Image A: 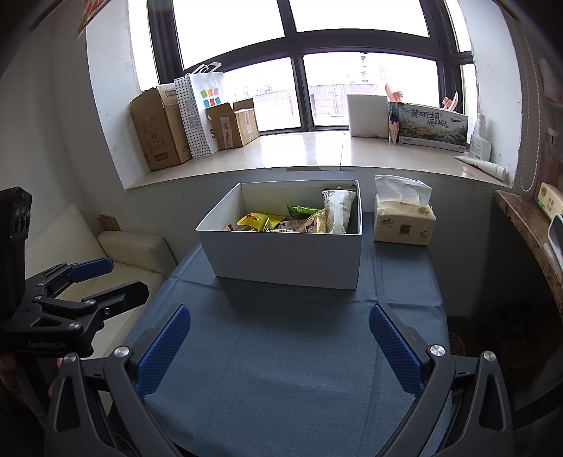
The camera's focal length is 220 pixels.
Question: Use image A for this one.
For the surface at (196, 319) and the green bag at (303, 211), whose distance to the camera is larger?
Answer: the green bag at (303, 211)

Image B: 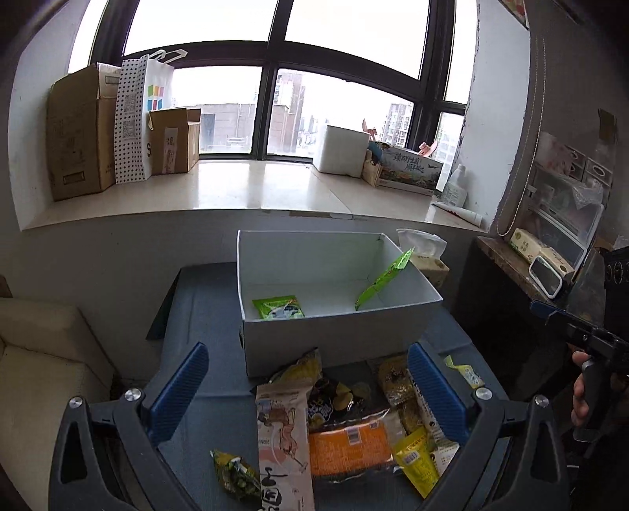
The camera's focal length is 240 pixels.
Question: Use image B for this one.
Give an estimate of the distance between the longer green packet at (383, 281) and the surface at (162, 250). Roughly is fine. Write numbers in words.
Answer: forty-five centimetres

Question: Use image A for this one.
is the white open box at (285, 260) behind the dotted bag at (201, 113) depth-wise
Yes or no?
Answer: no

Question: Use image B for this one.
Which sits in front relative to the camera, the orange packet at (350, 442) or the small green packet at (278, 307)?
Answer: the orange packet

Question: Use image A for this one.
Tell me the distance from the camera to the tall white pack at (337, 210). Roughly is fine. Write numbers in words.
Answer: thirty-eight centimetres

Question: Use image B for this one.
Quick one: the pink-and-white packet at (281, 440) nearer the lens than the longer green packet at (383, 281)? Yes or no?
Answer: yes

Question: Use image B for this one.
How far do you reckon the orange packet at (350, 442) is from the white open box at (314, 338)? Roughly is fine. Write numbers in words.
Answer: thirteen centimetres

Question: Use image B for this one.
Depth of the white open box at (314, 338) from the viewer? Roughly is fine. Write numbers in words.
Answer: twenty-nine centimetres

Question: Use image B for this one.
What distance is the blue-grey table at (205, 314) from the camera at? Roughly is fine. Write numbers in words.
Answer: thirty-nine centimetres

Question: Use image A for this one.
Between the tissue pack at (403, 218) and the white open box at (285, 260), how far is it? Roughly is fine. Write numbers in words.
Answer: twenty-six centimetres

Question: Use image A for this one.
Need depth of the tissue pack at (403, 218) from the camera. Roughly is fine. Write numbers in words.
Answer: thirty-nine centimetres

